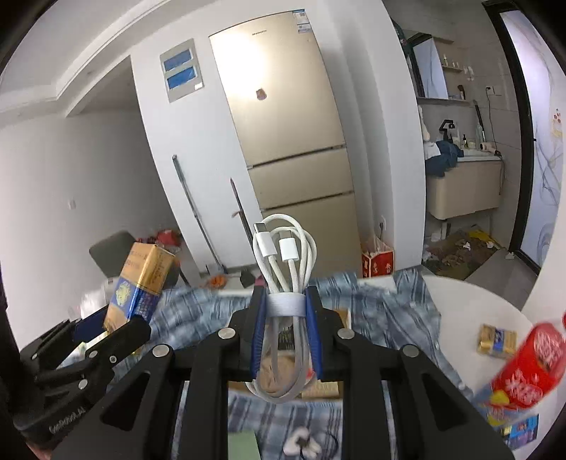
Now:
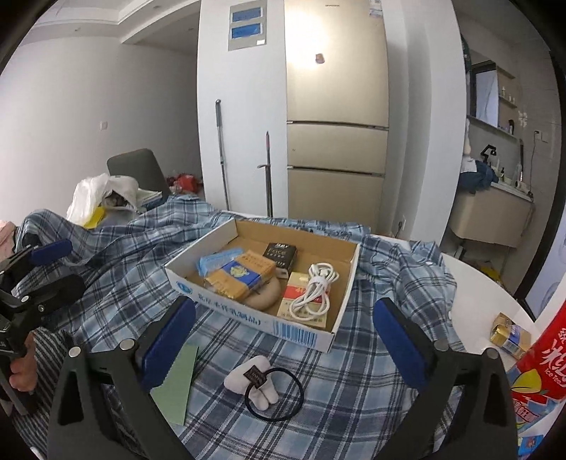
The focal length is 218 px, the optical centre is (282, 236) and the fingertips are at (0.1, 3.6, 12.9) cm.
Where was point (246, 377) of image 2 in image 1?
[297, 444]
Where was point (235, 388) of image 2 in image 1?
[292, 452]
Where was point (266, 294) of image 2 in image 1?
[287, 378]
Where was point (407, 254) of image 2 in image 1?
[392, 303]
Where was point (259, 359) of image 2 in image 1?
[300, 429]
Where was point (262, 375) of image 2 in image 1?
[306, 440]
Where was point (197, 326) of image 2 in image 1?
[245, 416]
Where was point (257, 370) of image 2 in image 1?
[302, 438]
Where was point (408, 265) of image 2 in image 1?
[394, 316]
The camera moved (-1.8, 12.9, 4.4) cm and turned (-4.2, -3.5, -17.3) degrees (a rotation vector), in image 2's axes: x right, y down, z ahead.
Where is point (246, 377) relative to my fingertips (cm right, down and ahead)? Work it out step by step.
Match in image 1: (297, 444)
Lens distortion: too large to triangulate
Depth by eye: about 15.7 cm
Right of the camera: about -3.1 cm
Down from the camera: about 12.1 cm
From the fingertips = (right, down, depth) - fingertips = (-3.1, 12.1, 15.7) - (0.1, 3.6, 12.9) = (-3.2, 8.5, 2.8) cm
Between the fingers? no
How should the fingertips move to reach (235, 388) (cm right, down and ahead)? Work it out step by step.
Match in image 1: (292, 452)
Lens distortion: too large to triangulate
Depth by eye: about 15.2 cm
Right of the camera: about -4.0 cm
Down from the camera: about 13.2 cm
From the fingertips = (right, down, depth) - fingertips = (-4.0, 13.2, 15.2) - (0.1, 3.6, 12.9) = (-4.1, 9.6, 2.3) cm
Between the fingers? no
